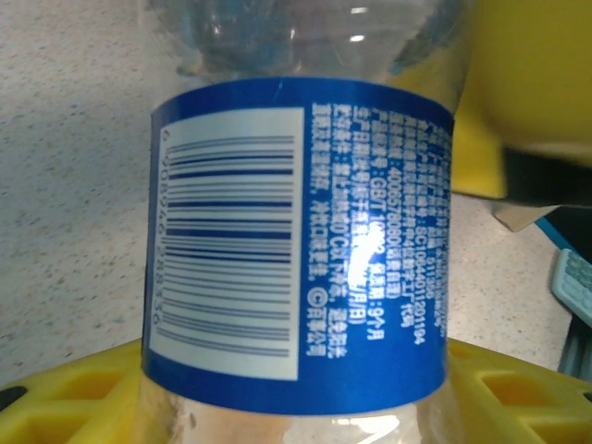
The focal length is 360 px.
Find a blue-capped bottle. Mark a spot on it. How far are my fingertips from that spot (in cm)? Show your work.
Where the fingertips would meet: pixel (300, 353), depth ≈ 9.3 cm
Blue-capped bottle: pixel (297, 265), depth ≈ 5.5 cm
Ahead = object depth − fingertip depth = 5.5 − 9.3 = -3.8 cm
Right of the fingertips ≈ -0.1 cm
Down from the fingertips ≈ -2.7 cm
Total distance = √(ahead² + right² + down²) = √((-3.8)² + (-0.1)² + (-2.7)²) = 4.7 cm
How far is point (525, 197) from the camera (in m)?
0.125
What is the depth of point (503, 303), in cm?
39.6
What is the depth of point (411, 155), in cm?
6.1
